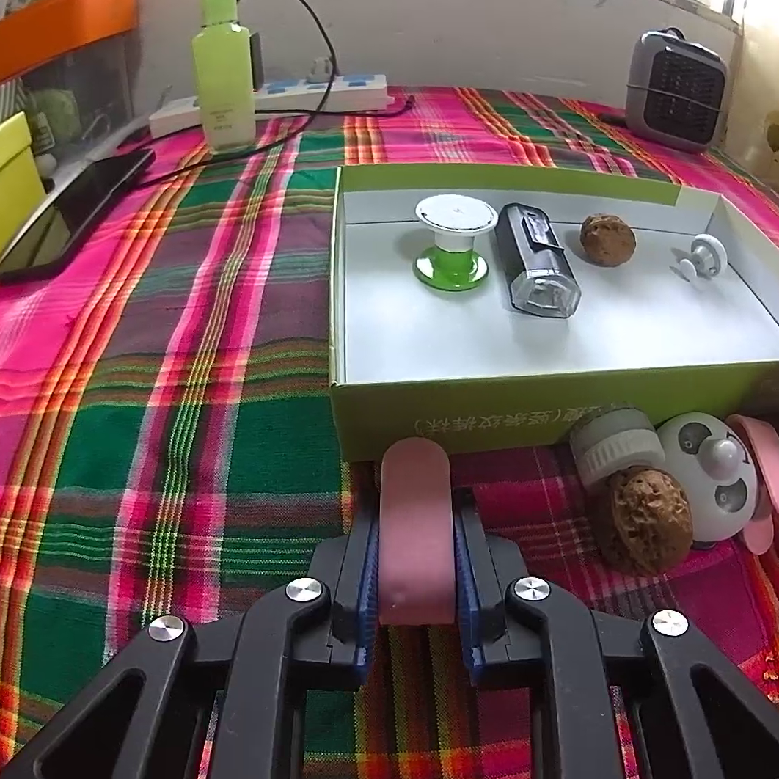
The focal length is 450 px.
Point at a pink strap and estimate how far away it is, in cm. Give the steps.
Location: (416, 529)
Endpoints: (379, 531), (452, 531)
Apparent span = 452 - 379 = 73 px
True span ≈ 1.7 cm
Distance from the camera = focal length * true span / apparent span = 450 * 1.7 / 73 = 10.5 cm
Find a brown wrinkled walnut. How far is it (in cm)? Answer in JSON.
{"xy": [607, 240], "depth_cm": 20.1}
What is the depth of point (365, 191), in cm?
21.5
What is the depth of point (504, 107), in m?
0.42
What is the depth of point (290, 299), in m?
0.19
